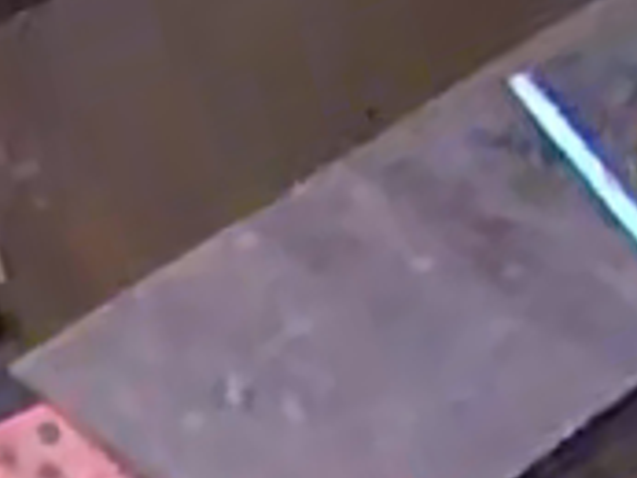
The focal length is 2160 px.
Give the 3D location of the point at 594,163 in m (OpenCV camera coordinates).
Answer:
(0.094, -0.026, 0.736)

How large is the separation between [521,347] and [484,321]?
15 mm

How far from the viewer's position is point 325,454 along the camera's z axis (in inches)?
26.24

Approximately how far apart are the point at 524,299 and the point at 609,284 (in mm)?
28

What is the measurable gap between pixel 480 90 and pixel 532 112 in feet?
0.07

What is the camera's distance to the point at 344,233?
72.0 centimetres

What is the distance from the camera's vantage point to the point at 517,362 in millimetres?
691

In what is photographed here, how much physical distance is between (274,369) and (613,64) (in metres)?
0.19

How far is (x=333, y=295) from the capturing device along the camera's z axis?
0.70 m

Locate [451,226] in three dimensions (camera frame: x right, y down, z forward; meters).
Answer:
(0.044, -0.004, 0.727)

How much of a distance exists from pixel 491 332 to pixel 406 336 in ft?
0.09

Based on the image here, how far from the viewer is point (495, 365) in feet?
2.26

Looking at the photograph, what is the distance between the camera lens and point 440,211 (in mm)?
730

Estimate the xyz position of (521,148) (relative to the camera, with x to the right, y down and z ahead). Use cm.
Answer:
(7.0, -3.1, 75.3)

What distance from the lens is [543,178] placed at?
741mm

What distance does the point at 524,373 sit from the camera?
0.69 m

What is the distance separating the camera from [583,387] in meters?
0.68
